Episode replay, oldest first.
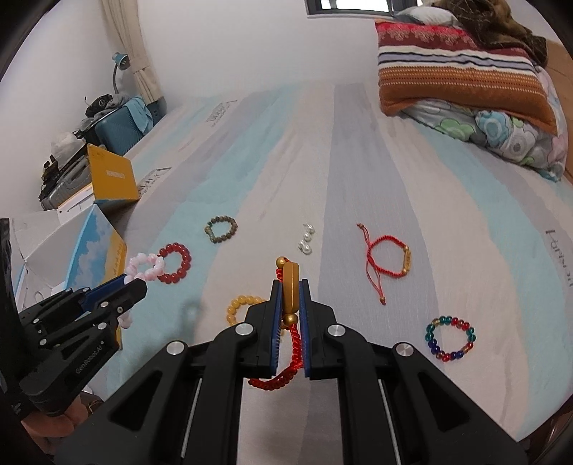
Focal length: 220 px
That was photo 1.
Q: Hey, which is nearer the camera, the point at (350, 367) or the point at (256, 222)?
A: The point at (350, 367).
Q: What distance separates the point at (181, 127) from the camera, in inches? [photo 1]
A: Around 33.6 inches.
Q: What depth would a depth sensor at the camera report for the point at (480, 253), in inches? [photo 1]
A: Around 9.6 inches.
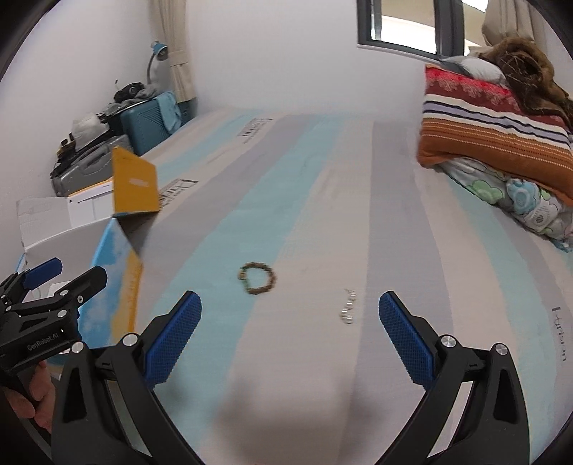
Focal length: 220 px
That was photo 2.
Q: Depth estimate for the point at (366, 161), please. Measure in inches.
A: Around 26.5 inches.
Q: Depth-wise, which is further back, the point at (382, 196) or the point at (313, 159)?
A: The point at (313, 159).
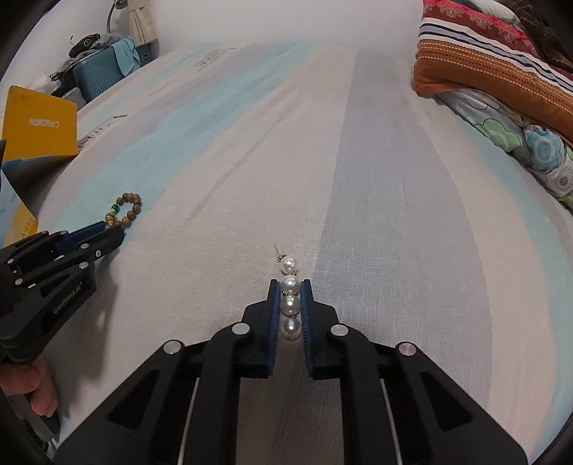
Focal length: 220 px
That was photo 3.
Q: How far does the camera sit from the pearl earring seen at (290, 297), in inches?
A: Around 4.7 inches.
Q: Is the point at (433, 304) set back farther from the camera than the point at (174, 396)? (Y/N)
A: Y.
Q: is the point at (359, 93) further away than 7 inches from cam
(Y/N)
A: Y.
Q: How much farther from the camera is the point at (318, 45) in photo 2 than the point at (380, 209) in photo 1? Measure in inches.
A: 17.9 inches.
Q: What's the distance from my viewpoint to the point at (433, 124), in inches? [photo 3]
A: Around 13.0 inches.
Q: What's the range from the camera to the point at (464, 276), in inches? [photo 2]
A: Around 12.2 inches.
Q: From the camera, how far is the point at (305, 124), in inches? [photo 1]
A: Around 25.4 inches.
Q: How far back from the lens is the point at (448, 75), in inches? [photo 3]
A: Around 13.8 inches.
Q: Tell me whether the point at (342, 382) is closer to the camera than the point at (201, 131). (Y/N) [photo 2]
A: Y.
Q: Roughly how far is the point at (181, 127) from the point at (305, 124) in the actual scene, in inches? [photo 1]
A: Around 24.2 inches.
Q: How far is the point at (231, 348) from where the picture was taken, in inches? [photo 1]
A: Around 2.5 inches.
